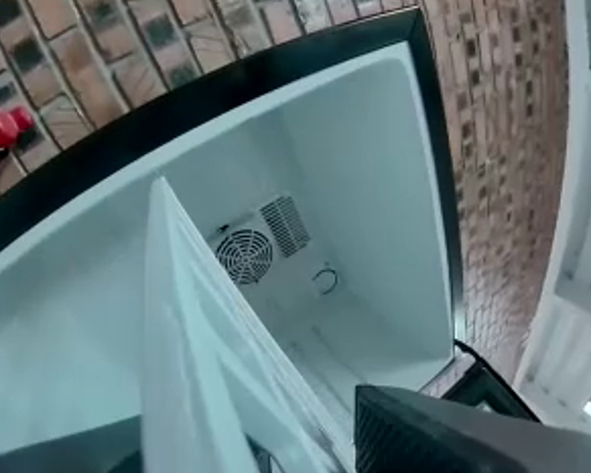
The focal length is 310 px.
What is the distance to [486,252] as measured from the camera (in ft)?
3.35

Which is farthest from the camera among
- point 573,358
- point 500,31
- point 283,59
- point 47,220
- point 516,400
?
point 573,358

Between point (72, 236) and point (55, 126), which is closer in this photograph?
point (72, 236)

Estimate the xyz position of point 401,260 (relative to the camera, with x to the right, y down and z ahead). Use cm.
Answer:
(12.0, 2.7, 33.4)

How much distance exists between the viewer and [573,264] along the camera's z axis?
1.73m

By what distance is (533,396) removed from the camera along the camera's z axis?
269.6cm

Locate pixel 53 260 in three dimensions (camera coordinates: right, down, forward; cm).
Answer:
(-27.5, 2.6, 29.8)

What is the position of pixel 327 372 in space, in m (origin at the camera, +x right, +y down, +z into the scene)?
(0.046, 0.195, 0.412)

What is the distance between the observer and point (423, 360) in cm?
37.1

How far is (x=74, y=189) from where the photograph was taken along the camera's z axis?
0.13 meters

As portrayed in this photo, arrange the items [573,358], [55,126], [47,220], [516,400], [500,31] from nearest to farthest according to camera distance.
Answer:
1. [47,220]
2. [516,400]
3. [55,126]
4. [500,31]
5. [573,358]

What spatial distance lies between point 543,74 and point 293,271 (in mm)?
1102

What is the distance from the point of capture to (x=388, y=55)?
176 millimetres

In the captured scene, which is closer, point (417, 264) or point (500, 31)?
point (417, 264)

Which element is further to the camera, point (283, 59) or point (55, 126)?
point (55, 126)

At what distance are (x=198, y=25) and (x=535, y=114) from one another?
1.08 metres

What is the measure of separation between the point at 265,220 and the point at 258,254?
0.156 feet

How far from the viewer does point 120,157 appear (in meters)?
0.13

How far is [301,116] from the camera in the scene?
0.34 m

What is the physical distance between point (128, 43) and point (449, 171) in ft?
1.46

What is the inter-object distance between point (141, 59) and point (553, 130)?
1.37 m

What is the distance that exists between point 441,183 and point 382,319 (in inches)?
10.78

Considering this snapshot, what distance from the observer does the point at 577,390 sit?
2.14 meters
